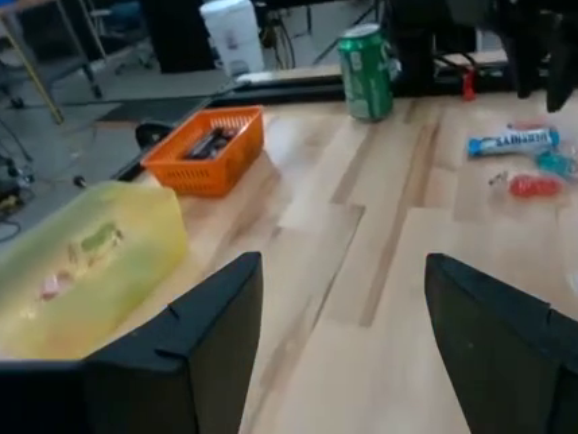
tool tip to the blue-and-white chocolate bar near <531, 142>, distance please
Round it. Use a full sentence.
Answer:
Measured from the fingertips, the blue-and-white chocolate bar near <531, 142> is 44 centimetres away.
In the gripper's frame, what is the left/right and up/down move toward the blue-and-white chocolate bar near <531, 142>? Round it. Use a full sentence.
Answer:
To line the gripper up with the blue-and-white chocolate bar near <531, 142> in its own frame, it should move 23 centimetres right and 5 centimetres down.
